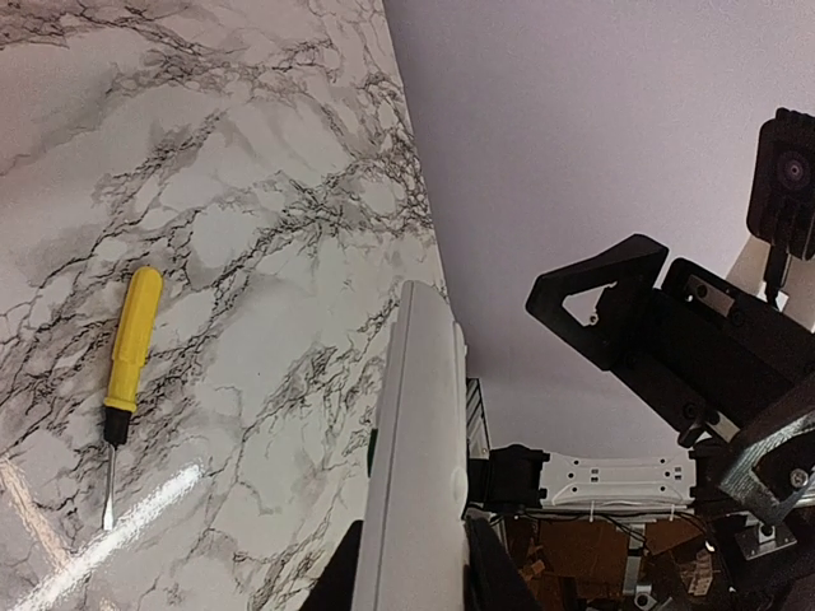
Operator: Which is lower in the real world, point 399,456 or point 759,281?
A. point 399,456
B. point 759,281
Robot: A
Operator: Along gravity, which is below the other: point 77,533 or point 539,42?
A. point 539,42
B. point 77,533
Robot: B
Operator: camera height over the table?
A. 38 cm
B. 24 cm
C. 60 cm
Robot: B
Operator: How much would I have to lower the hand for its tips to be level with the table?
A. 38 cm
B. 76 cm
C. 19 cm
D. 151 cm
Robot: C
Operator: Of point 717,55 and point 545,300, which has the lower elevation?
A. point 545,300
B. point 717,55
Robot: A
